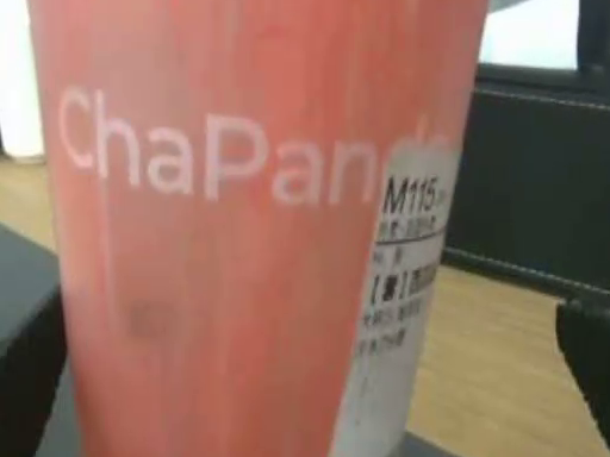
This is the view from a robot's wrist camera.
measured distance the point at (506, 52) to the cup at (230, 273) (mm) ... 375
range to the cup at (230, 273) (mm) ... 79
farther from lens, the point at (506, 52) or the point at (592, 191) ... point at (506, 52)
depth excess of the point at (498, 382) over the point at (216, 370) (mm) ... 210
